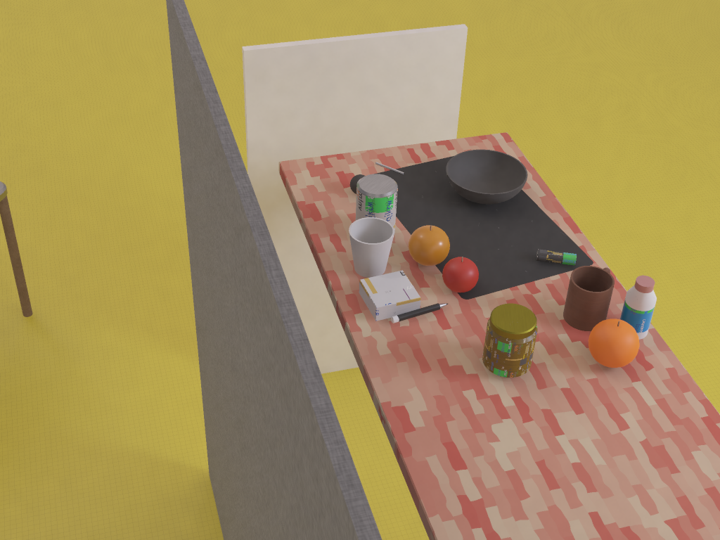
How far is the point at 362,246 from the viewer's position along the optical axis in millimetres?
1792

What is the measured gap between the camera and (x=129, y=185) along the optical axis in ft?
12.075

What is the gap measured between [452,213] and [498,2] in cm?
323.0

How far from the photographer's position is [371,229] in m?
1.854

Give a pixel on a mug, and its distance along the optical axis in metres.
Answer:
(588, 297), 1.706 metres

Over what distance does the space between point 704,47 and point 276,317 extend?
4000 mm

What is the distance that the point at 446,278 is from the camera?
1.795 meters

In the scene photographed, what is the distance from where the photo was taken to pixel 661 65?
452.3 cm

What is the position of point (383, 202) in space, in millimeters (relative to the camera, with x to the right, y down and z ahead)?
(42, -120, 1863)

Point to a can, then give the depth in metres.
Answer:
[377,197], 1.854 metres

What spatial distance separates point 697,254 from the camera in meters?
3.463

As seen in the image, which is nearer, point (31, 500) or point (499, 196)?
point (499, 196)

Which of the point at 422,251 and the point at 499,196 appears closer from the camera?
the point at 422,251

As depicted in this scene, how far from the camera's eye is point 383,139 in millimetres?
2534

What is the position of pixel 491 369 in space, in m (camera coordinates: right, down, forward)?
(0.208, 0.158, 1.655)

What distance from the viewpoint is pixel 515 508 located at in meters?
1.455

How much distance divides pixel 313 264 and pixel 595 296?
44.56 inches

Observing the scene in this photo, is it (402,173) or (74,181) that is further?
(74,181)

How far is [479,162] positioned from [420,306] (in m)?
0.453
